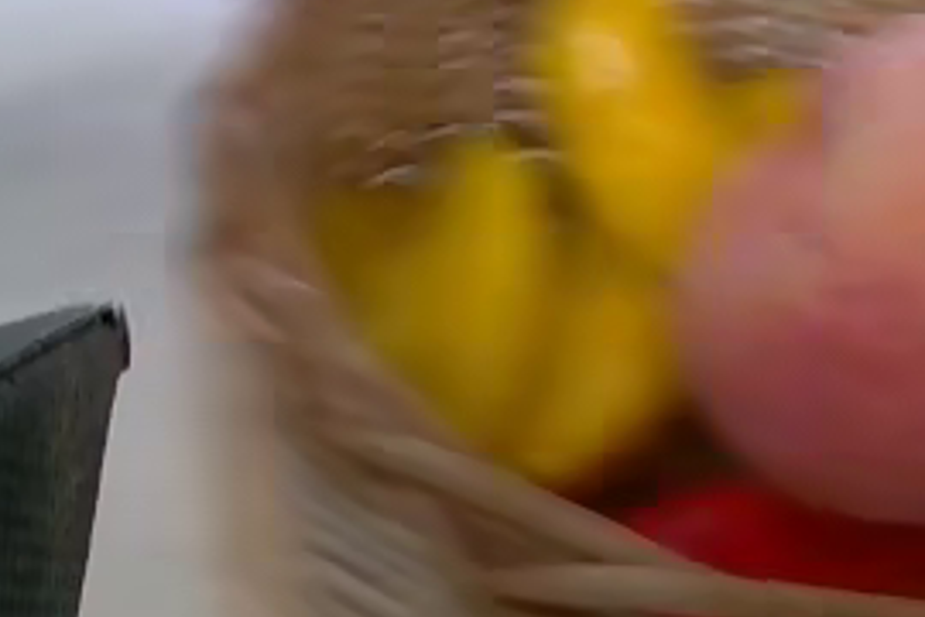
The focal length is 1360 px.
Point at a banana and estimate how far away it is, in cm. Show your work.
Position in the image: (635, 114)
Endpoints: (538, 56), (685, 44)
Apparent size = √((685 - 538)² + (56 - 44)²) = 147 px
True size ≈ 2.6 cm
Distance = focal length · true size / apparent size = 1360 · 2.6 / 147 = 24.1 cm
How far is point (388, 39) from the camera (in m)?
0.245
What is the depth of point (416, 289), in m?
0.229
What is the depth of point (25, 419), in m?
0.082
